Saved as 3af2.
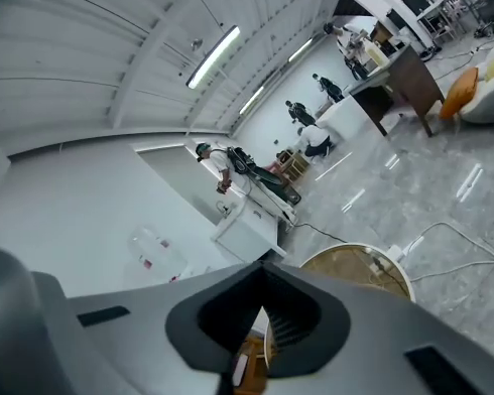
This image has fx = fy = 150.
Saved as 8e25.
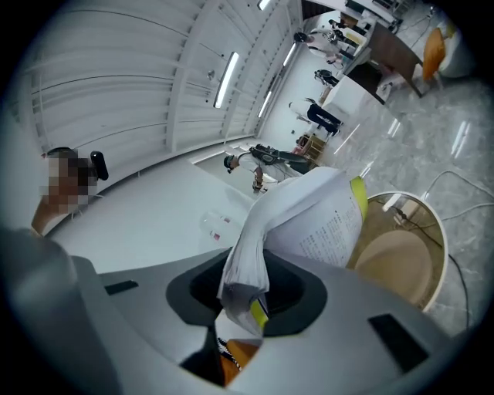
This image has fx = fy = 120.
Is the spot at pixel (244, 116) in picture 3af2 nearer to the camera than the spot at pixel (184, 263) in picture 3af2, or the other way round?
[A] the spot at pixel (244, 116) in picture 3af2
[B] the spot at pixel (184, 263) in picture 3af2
[B]
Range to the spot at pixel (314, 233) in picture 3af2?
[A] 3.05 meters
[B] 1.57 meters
[B]
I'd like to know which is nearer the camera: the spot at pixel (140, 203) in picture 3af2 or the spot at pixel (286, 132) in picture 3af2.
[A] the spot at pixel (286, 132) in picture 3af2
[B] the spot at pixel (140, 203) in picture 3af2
[B]
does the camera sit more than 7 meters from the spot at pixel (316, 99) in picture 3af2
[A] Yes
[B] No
[B]
